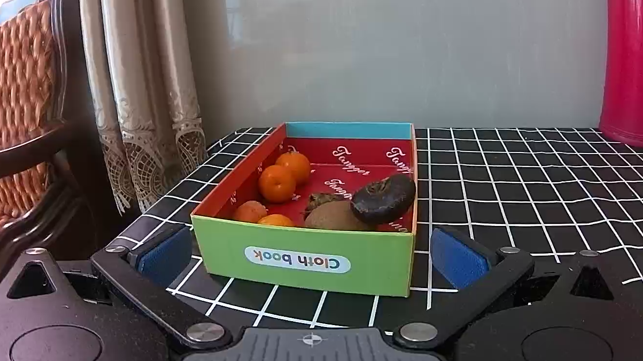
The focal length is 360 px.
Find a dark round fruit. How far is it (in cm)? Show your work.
Location: (384, 200)
Edge pixels: (353, 211), (415, 190)
Apparent size = sqrt((415 - 353)^2 + (211 - 190)^2) = 65 px
Real size: about 4.9 cm
Distance from the camera = focal length * real size / apparent size = 360 * 4.9 / 65 = 27.1 cm
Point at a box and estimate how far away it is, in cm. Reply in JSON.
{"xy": [349, 156], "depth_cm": 46.0}
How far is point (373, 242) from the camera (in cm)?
22.4
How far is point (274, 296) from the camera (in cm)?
25.2
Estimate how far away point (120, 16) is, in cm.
53.1
